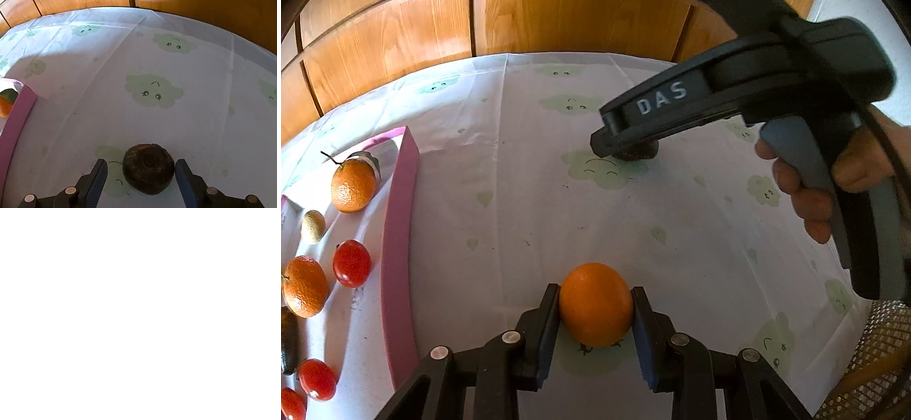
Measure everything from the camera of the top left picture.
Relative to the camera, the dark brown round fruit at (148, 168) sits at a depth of 4.5 inches.
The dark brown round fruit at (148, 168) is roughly 1.8 inches across.
